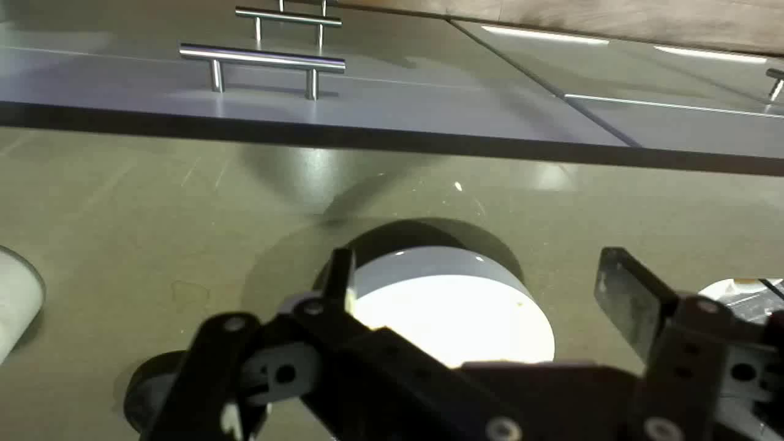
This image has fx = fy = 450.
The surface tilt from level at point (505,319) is 6 deg.
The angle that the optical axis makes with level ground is 59 deg.
